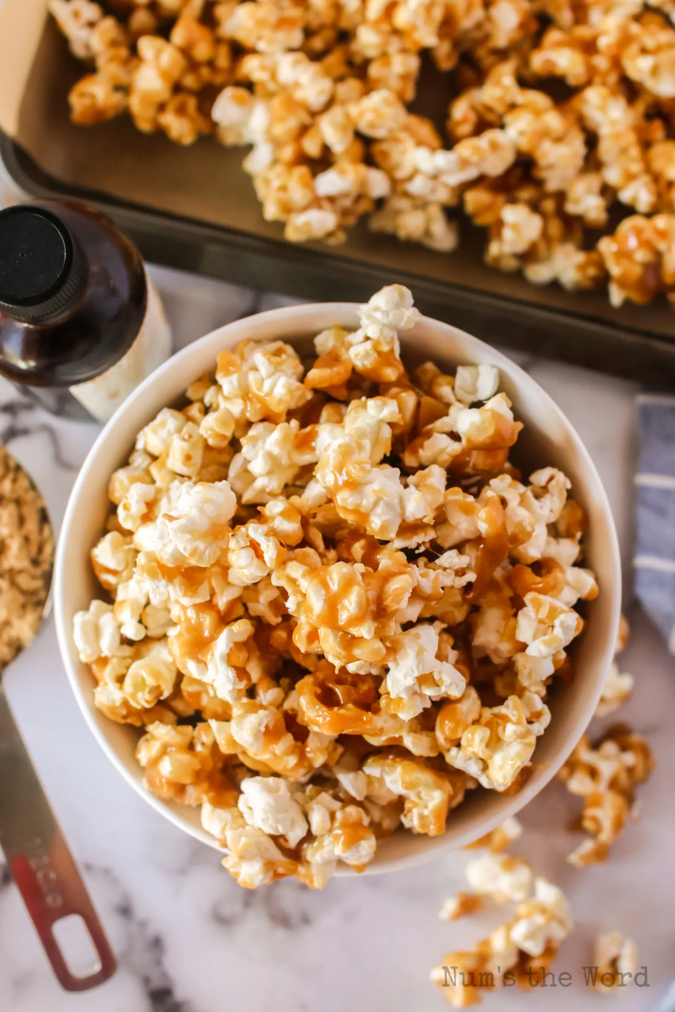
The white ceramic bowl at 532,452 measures 155 mm across.
